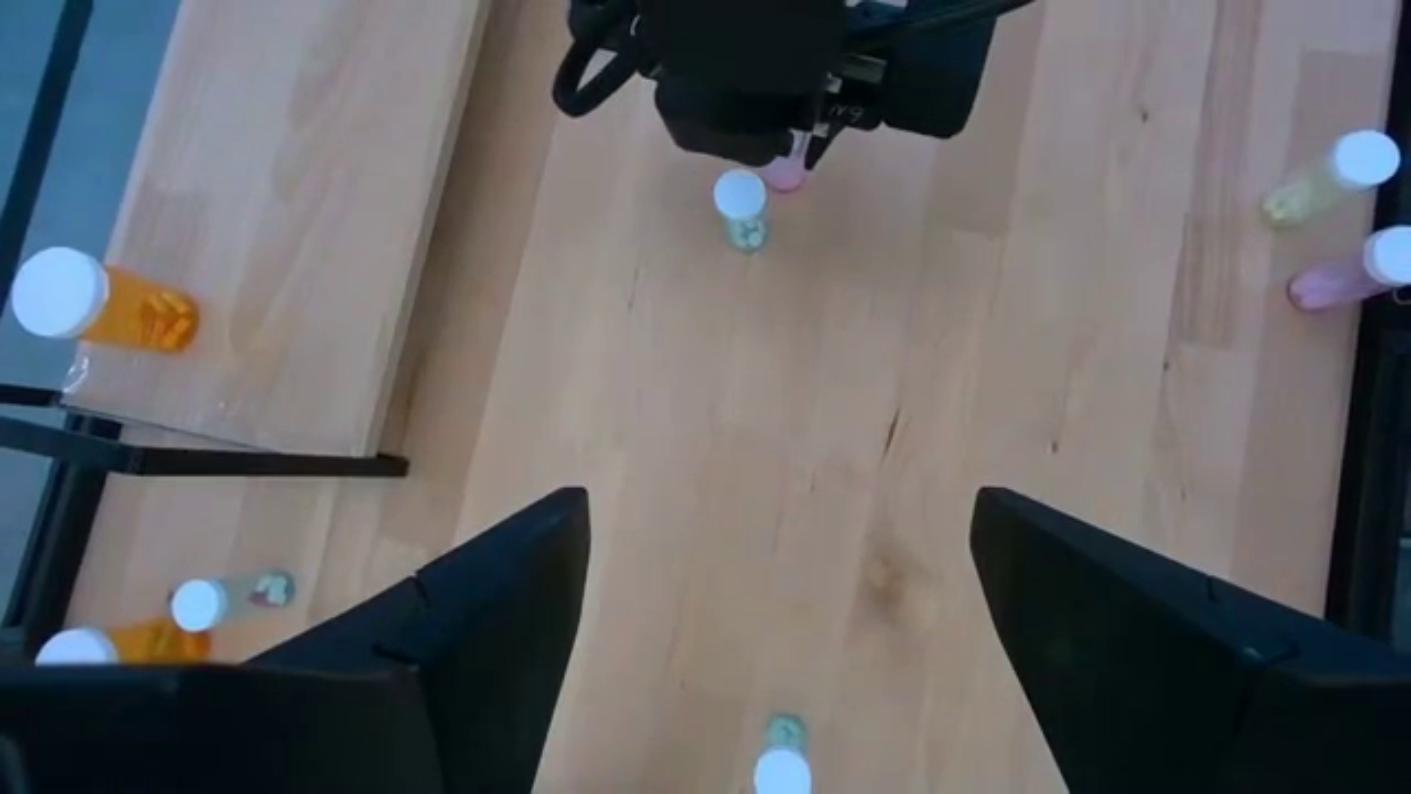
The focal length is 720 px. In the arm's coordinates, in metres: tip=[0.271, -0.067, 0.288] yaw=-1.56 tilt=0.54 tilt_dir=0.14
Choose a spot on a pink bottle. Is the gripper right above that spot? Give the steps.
Pink bottle: pixel (1339, 283)
Going straight down, the gripper lands at: (775, 539)
Gap right in the picture ≈ 0.285 m
Gap up in the picture ≈ 0.124 m
Picture right, in the arm's axes = (cos(yaw), sin(yaw)) = (cos(-1.56), sin(-1.56)) = (0.011, -1.000)
Picture up, in the arm's axes = (-sin(yaw), cos(yaw)) = (1.000, 0.011)
Move = gap right × picture right + gap up × picture up = 0.285 × (0.011, -1.000) + 0.124 × (1.000, 0.011) = (0.127, -0.284) m
New position = tip + move = (0.271, -0.067) + (0.127, -0.284) = (0.398, -0.351) m
Distance to move = √(0.127² + (-0.284)²) = 0.311 m
Lined up (within 0.02 m)? 0.311 ≥ 0.02, so no
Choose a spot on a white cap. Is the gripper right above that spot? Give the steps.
White cap: pixel (1363, 151)
Going straight down, the gripper lands at: (775, 539)
Gap right in the picture ≈ 0.282 m
Gap up in the picture ≈ 0.178 m
Picture right, in the arm's axes = (cos(yaw), sin(yaw)) = (cos(-1.56), sin(-1.56)) = (0.011, -1.000)
Picture up, in the arm's axes = (-sin(yaw), cos(yaw)) = (1.000, 0.011)
Move = gap right × picture right + gap up × picture up = 0.282 × (0.011, -1.000) + 0.178 × (1.000, 0.011) = (0.181, -0.280) m
New position = tip + move = (0.271, -0.067) + (0.181, -0.280) = (0.452, -0.347) m
Distance to move = √(0.181² + (-0.280)²) = 0.333 m
Lined up (within 0.02 m)? 0.333 ≥ 0.02, so no
